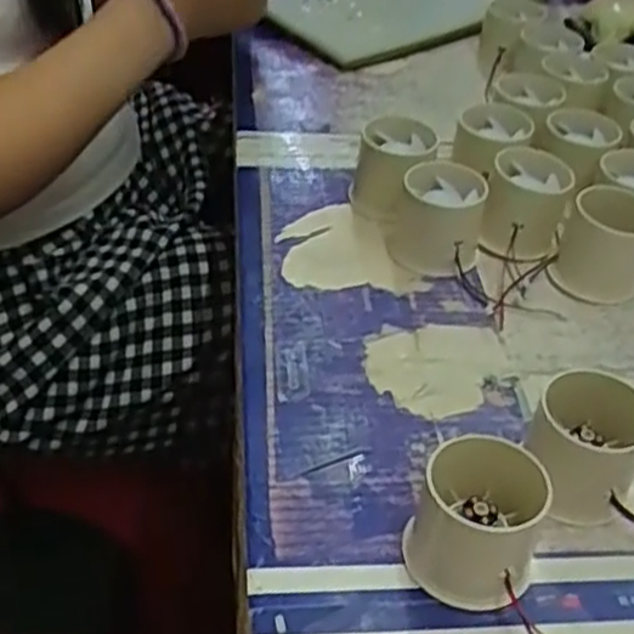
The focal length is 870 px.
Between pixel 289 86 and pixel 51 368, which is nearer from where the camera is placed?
pixel 51 368

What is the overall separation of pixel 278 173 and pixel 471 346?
214 mm

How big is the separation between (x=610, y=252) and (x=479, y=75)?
0.967 ft

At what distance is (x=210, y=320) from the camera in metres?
0.662

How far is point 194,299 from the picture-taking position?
0.663 metres

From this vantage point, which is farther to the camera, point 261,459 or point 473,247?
point 473,247

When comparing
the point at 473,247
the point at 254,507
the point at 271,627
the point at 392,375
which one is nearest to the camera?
the point at 271,627

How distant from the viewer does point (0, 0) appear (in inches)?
22.57

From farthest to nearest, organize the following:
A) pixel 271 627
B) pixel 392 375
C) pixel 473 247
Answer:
pixel 473 247, pixel 392 375, pixel 271 627

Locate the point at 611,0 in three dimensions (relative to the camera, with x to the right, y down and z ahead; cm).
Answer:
(28.2, -30.2, 83.8)

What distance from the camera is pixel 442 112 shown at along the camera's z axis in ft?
2.330

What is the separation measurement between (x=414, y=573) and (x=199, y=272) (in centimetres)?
36.4

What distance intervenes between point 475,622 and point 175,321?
0.369 metres

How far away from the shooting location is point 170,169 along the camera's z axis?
785mm

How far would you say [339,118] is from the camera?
0.686 m

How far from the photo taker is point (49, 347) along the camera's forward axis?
617 millimetres

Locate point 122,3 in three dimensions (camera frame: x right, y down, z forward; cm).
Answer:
(-12.6, -20.3, 57.1)

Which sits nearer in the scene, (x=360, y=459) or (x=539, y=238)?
(x=360, y=459)

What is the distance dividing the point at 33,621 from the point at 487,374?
2.156 ft

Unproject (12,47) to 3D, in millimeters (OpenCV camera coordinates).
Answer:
(-211, -187, 613)

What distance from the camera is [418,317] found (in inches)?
19.92

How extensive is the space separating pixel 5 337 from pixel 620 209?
430 mm

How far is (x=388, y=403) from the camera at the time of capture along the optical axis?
1.471ft
